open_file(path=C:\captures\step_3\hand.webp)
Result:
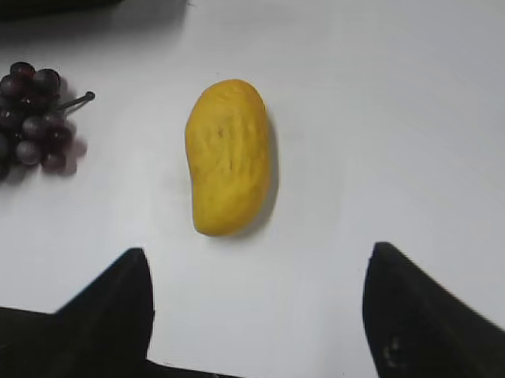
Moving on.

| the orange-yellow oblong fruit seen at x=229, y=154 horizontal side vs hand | Left |
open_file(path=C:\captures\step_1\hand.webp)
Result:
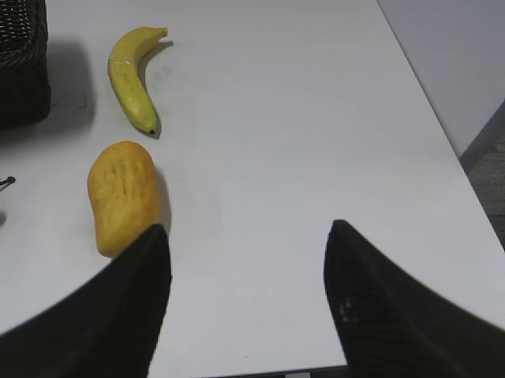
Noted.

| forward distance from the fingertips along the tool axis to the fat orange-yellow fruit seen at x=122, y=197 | 197 mm |
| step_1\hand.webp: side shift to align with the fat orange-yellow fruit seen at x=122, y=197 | Left 106 mm |
